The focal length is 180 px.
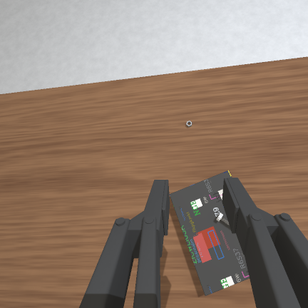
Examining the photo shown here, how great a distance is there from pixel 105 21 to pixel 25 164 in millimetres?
1534

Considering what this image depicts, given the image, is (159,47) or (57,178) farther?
(159,47)

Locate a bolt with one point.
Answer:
[222,218]

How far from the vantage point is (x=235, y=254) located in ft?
0.78

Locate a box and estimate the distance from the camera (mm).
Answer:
[210,235], 255 mm

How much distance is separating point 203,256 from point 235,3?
166.0 centimetres

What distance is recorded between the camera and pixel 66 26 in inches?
63.25

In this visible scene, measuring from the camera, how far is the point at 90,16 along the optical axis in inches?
61.77

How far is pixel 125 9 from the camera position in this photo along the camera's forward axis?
149.5 cm

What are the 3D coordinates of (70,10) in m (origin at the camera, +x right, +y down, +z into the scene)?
(-0.674, -1.196, 1.652)

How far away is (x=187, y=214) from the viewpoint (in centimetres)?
27.2

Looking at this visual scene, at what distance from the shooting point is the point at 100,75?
4.473 feet

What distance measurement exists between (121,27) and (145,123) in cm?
143.8

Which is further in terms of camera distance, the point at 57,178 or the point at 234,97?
the point at 57,178

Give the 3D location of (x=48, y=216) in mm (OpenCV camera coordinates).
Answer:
(-180, 111, 359)

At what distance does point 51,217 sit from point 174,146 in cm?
25.0

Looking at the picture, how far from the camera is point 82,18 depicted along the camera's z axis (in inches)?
62.45

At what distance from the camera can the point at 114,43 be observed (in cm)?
141.7
